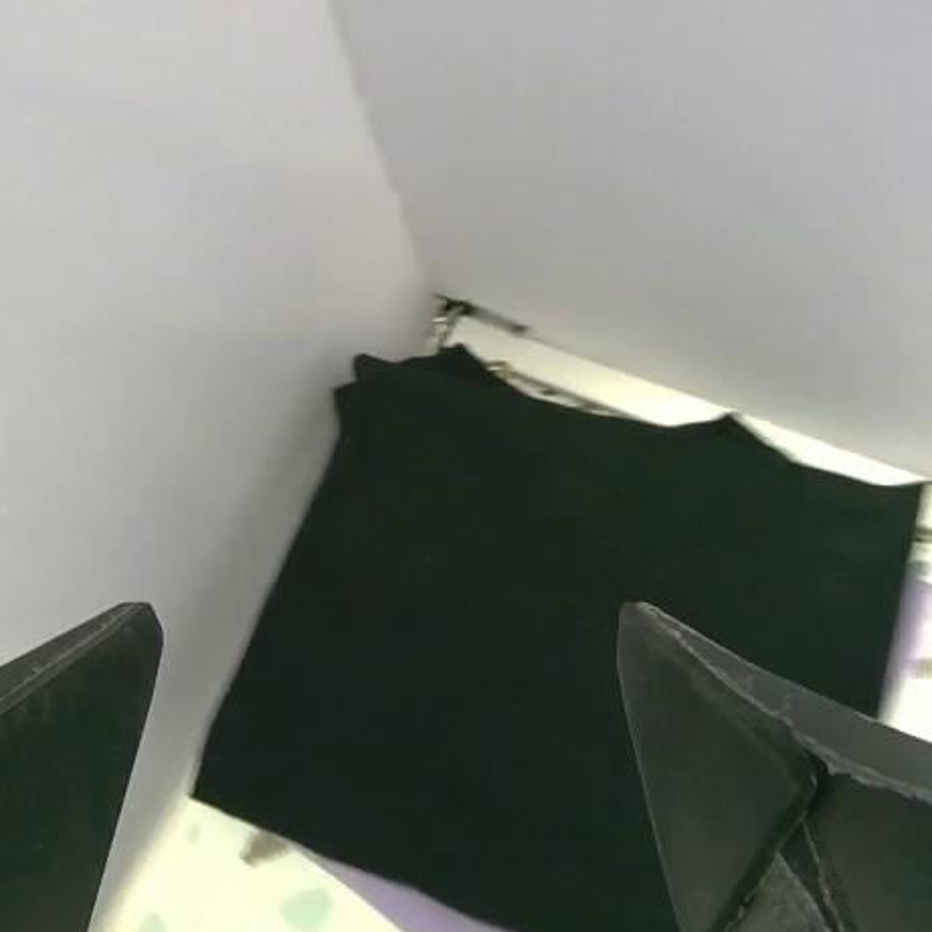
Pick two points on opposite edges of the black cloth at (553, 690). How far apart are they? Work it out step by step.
True span ≈ 22.7 cm
Edge pixels: (469, 915), (653, 425)
Span in pixels = √((653 - 469)² + (915 - 425)²) = 523 px
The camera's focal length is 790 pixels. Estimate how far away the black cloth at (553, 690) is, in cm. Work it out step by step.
Distance = focal length × true span / span in pixels = 790 × 22.7 / 523 = 34.3 cm
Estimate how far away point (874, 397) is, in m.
0.32
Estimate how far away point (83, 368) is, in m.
0.26
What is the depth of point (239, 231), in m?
0.30
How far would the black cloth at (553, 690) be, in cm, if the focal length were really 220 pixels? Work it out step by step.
Distance = focal length × true span / span in pixels = 220 × 22.7 / 523 = 9.5 cm
